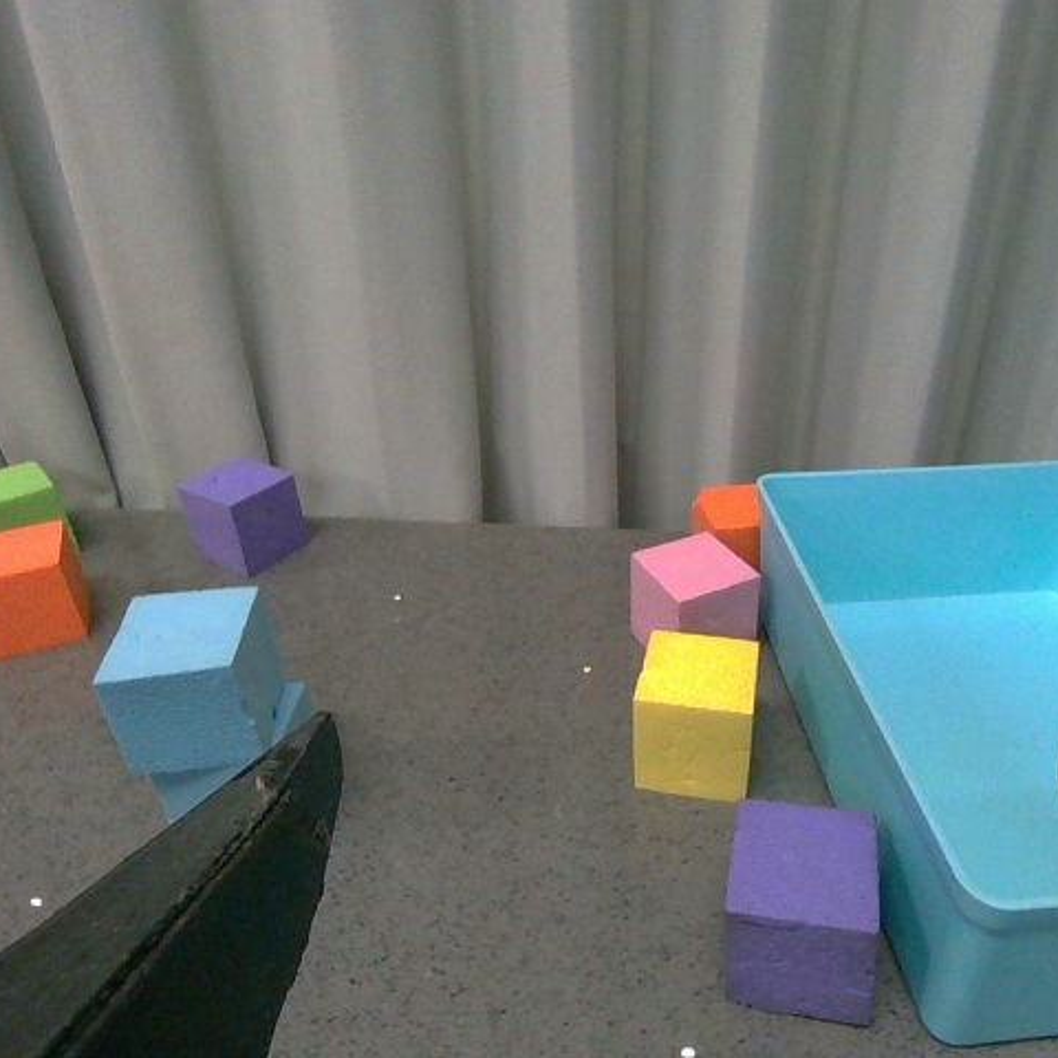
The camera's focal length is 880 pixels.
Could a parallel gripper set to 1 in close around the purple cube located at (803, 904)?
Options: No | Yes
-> No
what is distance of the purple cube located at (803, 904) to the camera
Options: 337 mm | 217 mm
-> 337 mm
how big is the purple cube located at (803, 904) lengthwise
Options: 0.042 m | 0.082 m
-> 0.082 m
